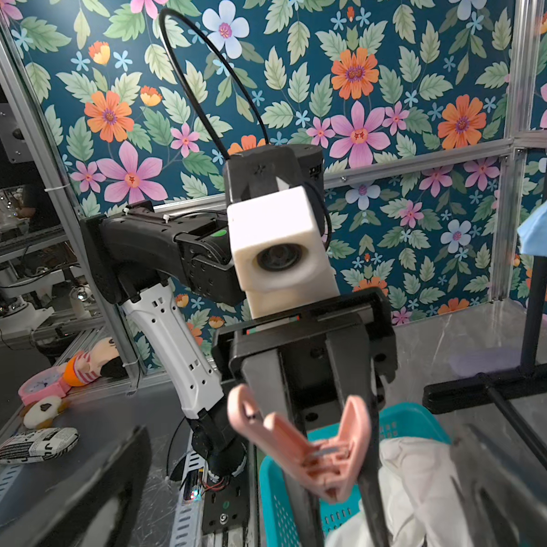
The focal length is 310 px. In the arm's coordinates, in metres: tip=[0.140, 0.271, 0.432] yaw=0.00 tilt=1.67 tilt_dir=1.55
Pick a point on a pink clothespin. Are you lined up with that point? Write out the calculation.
Pink clothespin: pixel (324, 464)
Going straight down, the gripper lands at: (310, 529)
Gap right in the picture ≈ 0.008 m
Gap up in the picture ≈ 0.005 m
Picture right, in the arm's axes = (cos(yaw), sin(yaw)) = (cos(0.00), sin(0.00)) = (1.000, 0.000)
Picture up, in the arm's axes = (-sin(yaw), cos(yaw)) = (0.000, 1.000)
Move = gap right × picture right + gap up × picture up = 0.008 × (1.000, 0.000) + 0.005 × (0.000, 1.000) = (0.008, 0.005) m
Target = tip + move = (0.140, 0.271) + (0.008, 0.005) = (0.148, 0.276) m
Length of the move = √(0.008² + 0.005²) = 0.009 m
Lined up (within 0.02 m)? 0.009 < 0.02, so yes
